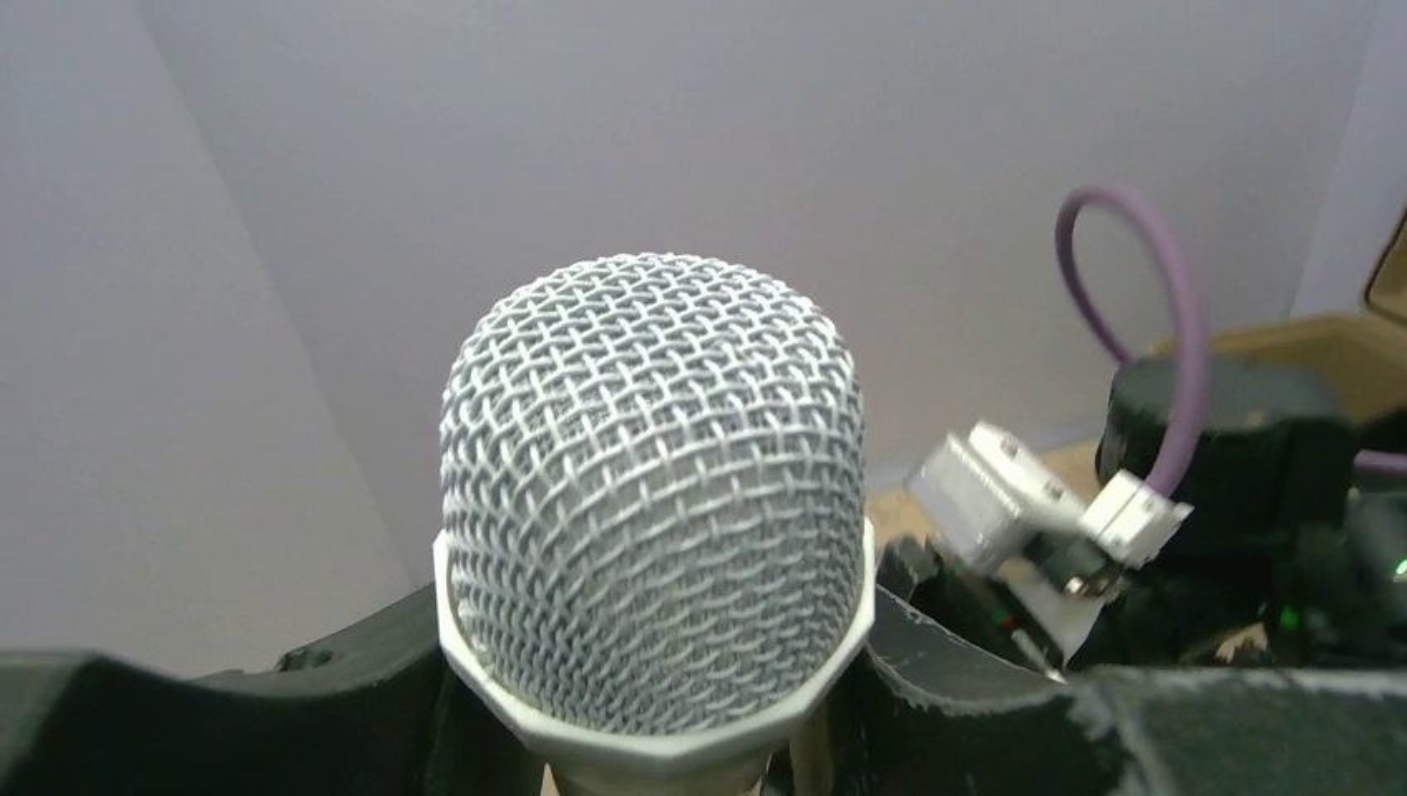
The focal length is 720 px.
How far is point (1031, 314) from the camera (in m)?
0.870
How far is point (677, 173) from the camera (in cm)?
71.1
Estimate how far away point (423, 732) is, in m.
0.067
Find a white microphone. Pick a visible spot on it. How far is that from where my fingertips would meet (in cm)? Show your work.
Where the fingertips would meet: at (675, 521), depth ≈ 14.8 cm
White microphone: at (657, 539), depth ≈ 6.4 cm
Ahead = object depth - fingertip depth = 6.4 - 14.8 = -8.4 cm
Right of the fingertips ≈ 0.3 cm
Down from the fingertips ≈ -1.2 cm
Straight-line distance = √(ahead² + right² + down²) = √((-8.4)² + 0.3² + (-1.2)²) = 8.5 cm
